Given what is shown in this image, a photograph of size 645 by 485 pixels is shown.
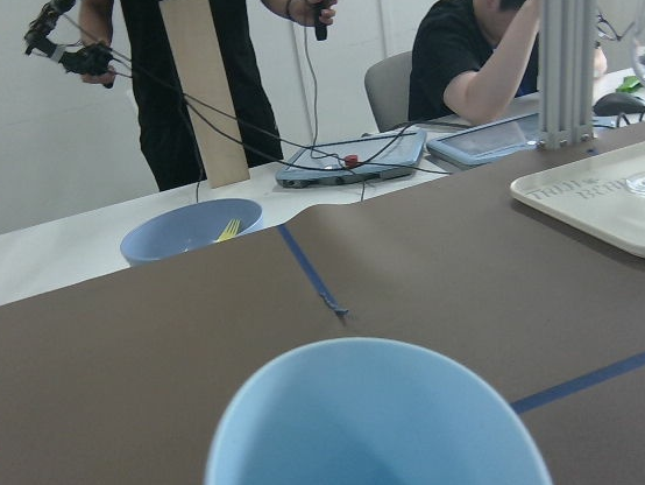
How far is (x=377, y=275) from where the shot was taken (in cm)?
50.4

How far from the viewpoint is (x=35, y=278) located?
94.1 cm

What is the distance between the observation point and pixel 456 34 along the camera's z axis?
51.31 inches

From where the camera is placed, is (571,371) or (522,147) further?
(522,147)

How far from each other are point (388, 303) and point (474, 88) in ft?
2.951

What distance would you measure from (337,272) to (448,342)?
15.8 centimetres

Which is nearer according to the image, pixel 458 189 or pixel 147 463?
pixel 147 463

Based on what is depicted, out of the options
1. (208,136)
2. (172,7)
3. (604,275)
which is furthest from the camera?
(208,136)

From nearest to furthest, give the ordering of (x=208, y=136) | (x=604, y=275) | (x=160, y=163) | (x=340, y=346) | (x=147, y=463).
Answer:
1. (x=340, y=346)
2. (x=147, y=463)
3. (x=604, y=275)
4. (x=208, y=136)
5. (x=160, y=163)

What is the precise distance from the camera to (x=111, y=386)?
1.390 ft

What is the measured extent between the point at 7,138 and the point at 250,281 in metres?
2.102

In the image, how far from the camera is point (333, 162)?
111.6 cm

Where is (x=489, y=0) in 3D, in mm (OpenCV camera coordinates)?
(383, -554, 1257)

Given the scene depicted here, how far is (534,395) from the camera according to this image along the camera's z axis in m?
0.330

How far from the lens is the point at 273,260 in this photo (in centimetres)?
57.6

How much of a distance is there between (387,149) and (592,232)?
68.1cm

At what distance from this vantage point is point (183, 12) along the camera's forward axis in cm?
109.0

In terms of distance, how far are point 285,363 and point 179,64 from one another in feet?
3.485

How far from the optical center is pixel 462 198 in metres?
0.630

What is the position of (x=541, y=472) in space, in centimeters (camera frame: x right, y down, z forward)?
(5.7, 6.0, 14.0)

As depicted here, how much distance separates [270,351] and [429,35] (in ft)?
3.701

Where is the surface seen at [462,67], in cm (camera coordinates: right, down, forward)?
(32.7, -40.9, 127.8)

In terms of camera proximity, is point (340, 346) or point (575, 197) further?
point (575, 197)
